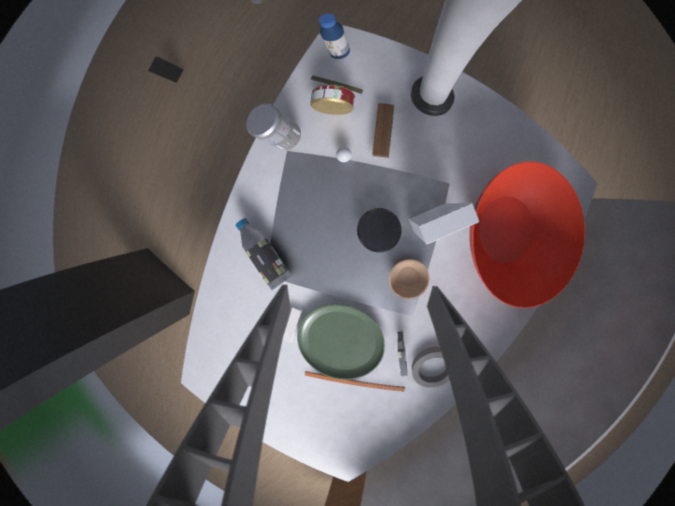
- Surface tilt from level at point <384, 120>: 0°
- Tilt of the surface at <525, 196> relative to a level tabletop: 53°
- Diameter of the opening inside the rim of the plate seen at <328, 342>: 7.9 inches
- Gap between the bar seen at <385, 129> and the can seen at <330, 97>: 1.8 inches
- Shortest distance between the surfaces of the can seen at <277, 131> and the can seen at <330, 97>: 1.9 inches
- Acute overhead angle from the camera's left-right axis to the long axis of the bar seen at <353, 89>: 25°
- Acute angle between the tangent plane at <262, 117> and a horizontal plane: 0°
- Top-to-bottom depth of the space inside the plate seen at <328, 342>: 0.5 inches
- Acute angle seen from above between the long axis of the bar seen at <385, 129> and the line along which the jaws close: 83°
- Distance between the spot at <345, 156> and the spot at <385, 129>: 3.8 inches
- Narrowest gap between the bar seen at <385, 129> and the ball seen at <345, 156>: 1.6 inches
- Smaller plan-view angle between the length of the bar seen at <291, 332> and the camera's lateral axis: 70°
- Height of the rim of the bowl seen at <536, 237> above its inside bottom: 4.6 inches
